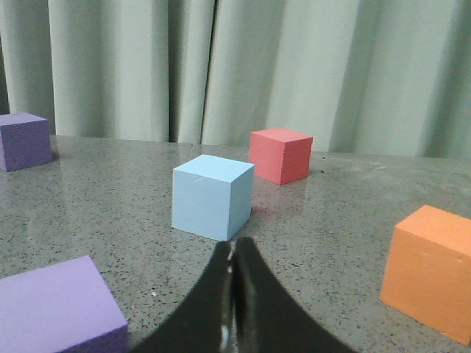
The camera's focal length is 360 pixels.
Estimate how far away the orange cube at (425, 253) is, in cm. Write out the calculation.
Real size ~ 8.7 cm
Endpoints: (425, 206), (425, 324)
Size in pixels = 324 - 206 = 118 px
Distance = focal length * real size / size in pixels = 360 * 8.7 / 118 = 26.5 cm
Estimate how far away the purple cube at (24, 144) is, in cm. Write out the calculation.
Real size ~ 7.6 cm
Endpoints: (20, 113), (27, 167)
Size in pixels = sqrt((27 - 20)**2 + (167 - 113)**2) = 54 px
Distance = focal length * real size / size in pixels = 360 * 7.6 / 54 = 50.7 cm
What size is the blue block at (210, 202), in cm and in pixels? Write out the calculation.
Real size ~ 8.5 cm
Endpoints: (208, 237), (214, 156)
Size in pixels = sqrt((214 - 208)**2 + (237 - 156)**2) = 81 px
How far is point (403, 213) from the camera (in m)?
0.42
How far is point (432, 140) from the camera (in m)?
0.67
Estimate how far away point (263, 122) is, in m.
0.66
